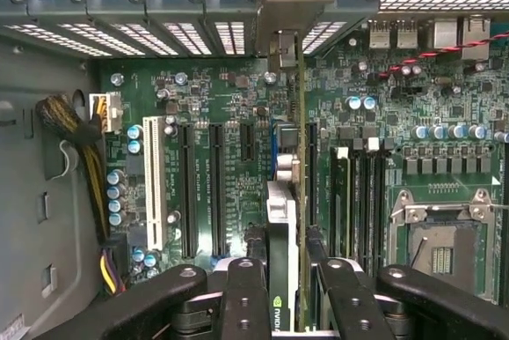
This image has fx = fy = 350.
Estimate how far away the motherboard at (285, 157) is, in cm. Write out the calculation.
Real span ≈ 27.6 cm
Edges: (105, 152), (505, 164)
Span in the image = √((505 − 105)² + (164 − 152)²) = 400 px
Depth = focal length × real span ÷ span in the image = 350 × 27.6 ÷ 400 = 24.1 cm
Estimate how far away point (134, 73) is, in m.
0.225
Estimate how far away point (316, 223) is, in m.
0.238
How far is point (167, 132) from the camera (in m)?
0.218
